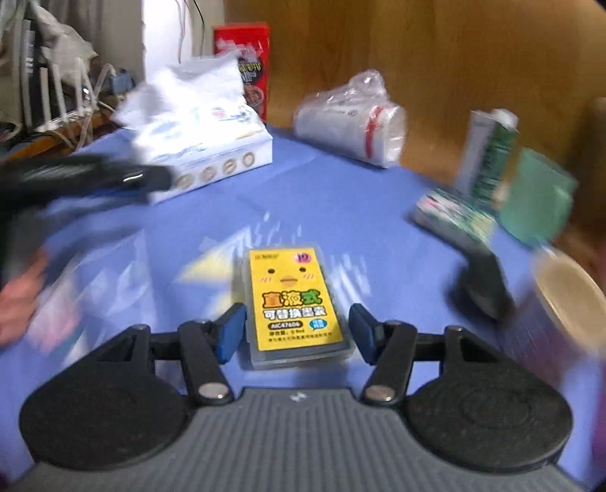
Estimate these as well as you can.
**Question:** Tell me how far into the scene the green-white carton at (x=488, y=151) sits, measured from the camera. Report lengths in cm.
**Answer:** 25.4 centimetres

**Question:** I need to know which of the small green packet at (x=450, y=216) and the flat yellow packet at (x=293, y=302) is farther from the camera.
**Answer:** the small green packet

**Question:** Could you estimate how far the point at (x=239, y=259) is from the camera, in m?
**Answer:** 0.195 metres

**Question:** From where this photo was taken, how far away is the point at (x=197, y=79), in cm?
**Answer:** 24.3 centimetres

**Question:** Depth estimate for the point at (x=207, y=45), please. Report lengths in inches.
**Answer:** 21.6 inches

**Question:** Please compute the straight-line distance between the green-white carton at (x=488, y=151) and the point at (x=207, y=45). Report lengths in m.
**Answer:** 0.657 metres

